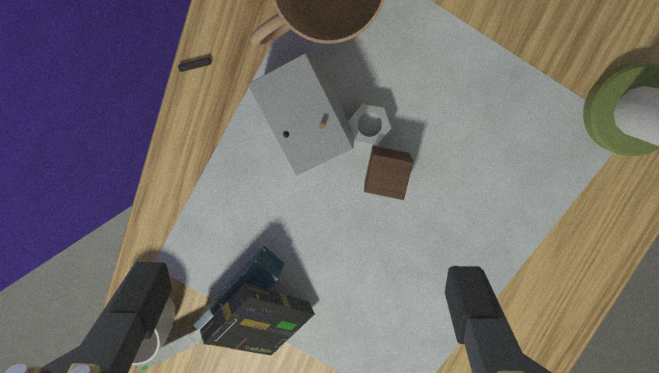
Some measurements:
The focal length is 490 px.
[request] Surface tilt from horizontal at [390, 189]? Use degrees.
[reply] 0
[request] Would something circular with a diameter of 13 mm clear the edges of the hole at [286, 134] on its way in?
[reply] No.
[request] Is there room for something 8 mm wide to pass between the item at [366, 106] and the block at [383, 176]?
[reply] No.
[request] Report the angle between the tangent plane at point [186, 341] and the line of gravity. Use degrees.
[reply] 90
